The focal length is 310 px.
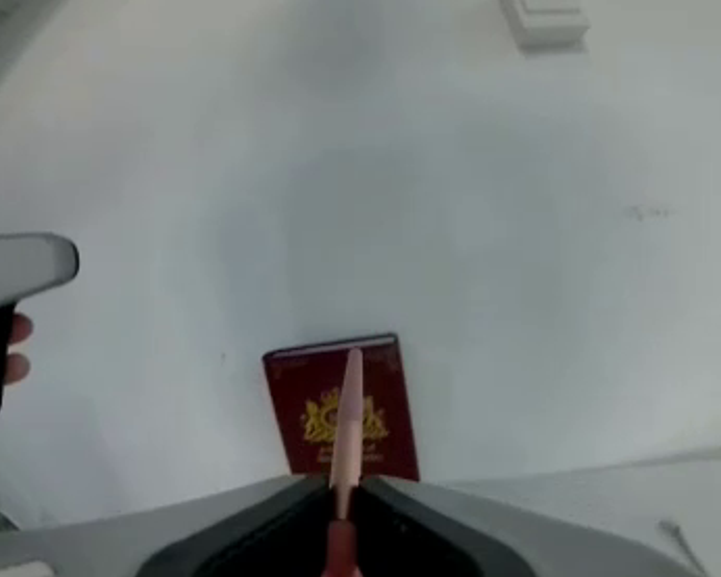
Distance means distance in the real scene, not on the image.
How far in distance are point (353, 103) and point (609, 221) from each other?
32.8 centimetres

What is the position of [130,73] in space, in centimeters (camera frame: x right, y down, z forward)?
(-41.2, -40.6, 44.6)

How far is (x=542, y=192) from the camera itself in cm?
32.2

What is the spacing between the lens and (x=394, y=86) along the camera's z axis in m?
0.350

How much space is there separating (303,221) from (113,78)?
1.718 feet

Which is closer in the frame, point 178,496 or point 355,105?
point 355,105

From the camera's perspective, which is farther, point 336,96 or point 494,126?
point 336,96

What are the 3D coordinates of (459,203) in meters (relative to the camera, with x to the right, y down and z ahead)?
(0.110, -0.096, 0.343)

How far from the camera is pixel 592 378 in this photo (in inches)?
12.54

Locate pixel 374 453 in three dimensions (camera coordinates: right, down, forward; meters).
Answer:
(0.016, 0.181, 0.319)

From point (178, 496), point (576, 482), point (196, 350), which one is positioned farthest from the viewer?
point (178, 496)

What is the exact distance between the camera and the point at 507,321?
1.114ft

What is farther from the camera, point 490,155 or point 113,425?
point 113,425

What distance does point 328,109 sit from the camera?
1.213ft

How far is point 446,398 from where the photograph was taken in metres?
0.359

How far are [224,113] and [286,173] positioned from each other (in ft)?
0.475

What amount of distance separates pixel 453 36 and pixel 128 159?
524 mm

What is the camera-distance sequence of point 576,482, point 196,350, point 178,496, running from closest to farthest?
point 576,482, point 196,350, point 178,496

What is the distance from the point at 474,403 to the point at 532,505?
0.485ft

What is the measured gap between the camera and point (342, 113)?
1.201ft

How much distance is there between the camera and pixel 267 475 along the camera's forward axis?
425mm

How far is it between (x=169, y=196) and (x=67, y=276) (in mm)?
376

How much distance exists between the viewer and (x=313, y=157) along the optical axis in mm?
377
